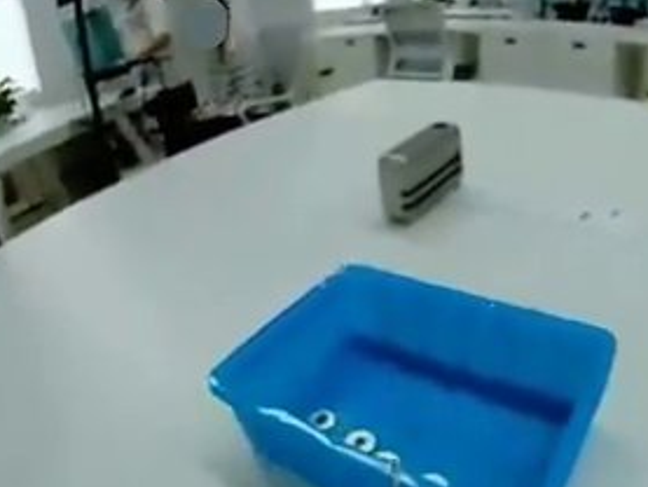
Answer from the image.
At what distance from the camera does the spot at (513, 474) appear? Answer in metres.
0.204 metres
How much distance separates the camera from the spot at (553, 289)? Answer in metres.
0.329 metres
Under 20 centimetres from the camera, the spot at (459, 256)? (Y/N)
N
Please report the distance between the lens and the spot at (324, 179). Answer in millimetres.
604 millimetres
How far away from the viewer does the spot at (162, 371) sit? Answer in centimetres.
32.5 centimetres
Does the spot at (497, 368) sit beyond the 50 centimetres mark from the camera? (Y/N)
N
